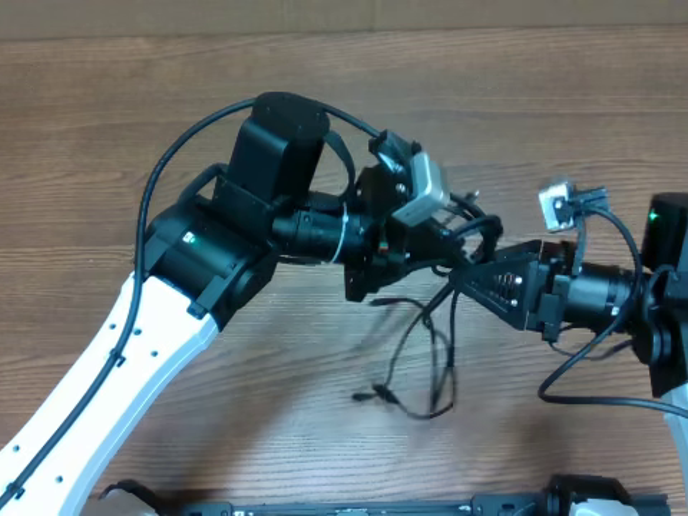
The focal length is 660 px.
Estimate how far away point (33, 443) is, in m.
0.399
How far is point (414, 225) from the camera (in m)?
0.527
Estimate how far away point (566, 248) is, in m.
0.607
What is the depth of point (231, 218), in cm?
48.4
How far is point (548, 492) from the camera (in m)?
0.705
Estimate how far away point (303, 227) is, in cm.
50.6
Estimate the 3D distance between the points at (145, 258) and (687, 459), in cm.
41.1
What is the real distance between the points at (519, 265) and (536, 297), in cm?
3.1
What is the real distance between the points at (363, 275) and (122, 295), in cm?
18.2
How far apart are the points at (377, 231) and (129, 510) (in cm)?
36.9
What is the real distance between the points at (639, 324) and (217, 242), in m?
0.332
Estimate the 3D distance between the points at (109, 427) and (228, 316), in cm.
11.2
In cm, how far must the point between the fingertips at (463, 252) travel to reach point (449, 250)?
2.4
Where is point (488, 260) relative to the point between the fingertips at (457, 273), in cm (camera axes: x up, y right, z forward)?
1.2, 2.9, -0.1
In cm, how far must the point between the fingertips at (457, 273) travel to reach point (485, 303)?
4.1
